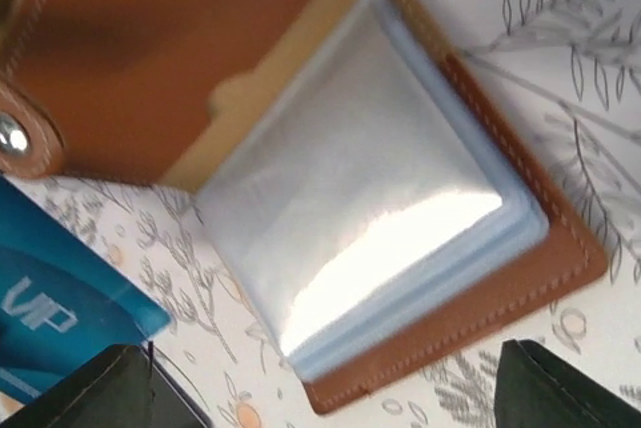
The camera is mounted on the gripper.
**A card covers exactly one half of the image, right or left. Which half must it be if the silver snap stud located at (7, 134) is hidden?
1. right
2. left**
2

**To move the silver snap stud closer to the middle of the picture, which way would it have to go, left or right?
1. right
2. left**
1

